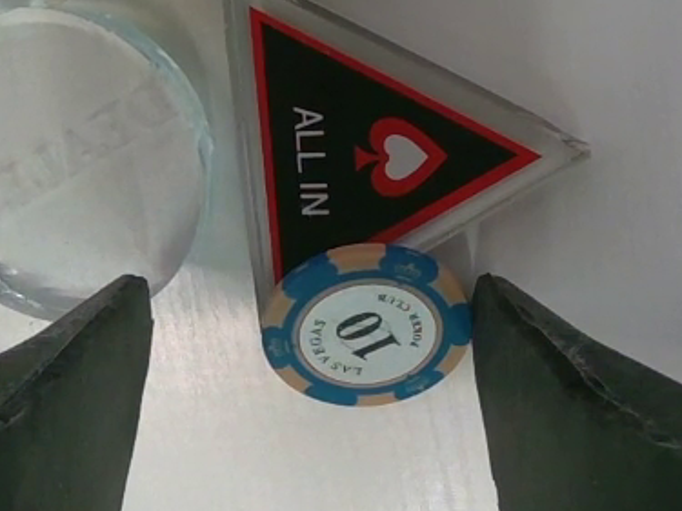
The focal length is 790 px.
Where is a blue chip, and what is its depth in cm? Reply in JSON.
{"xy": [362, 322], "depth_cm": 14.3}
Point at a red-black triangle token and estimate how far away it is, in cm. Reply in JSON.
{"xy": [390, 150], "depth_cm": 13.9}
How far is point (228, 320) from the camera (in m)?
0.16
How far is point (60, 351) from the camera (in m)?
0.10
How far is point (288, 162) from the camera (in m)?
0.14
